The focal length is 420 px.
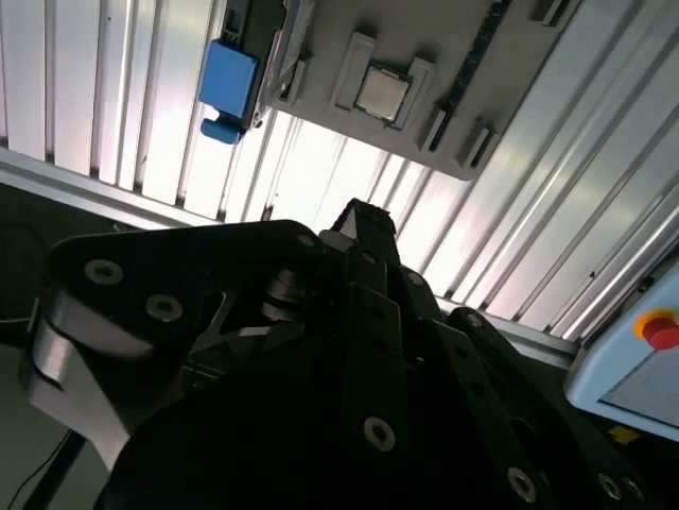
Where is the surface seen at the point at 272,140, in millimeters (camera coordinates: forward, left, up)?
(359, 56, 96)

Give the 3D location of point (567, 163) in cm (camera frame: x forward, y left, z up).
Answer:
(35.5, -19.5, 7.6)

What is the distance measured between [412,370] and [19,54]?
1.333 ft

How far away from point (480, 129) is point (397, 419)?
0.967 ft

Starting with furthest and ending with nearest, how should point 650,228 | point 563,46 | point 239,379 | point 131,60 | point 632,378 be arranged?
point 632,378, point 650,228, point 131,60, point 563,46, point 239,379

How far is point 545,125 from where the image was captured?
1.118 ft

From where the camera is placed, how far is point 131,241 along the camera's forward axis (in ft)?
0.271

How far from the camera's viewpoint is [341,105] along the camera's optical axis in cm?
32.6

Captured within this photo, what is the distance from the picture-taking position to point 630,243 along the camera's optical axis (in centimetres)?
39.2

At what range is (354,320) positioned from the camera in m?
0.088

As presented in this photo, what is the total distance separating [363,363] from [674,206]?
1.378 ft

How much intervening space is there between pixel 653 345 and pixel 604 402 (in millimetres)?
112

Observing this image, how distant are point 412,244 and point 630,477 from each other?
0.327 meters

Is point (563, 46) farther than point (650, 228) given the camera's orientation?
No

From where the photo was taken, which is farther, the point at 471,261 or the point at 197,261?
the point at 471,261

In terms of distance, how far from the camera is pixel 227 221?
0.401 m

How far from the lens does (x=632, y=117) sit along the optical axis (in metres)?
0.333

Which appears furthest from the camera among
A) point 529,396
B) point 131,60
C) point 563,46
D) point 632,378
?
point 632,378

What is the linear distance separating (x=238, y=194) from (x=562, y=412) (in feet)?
1.109

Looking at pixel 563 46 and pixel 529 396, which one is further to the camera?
pixel 563 46

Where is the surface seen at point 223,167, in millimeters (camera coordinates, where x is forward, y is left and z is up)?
(374, 102, 76)

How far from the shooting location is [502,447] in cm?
7.1

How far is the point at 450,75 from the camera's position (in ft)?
1.040
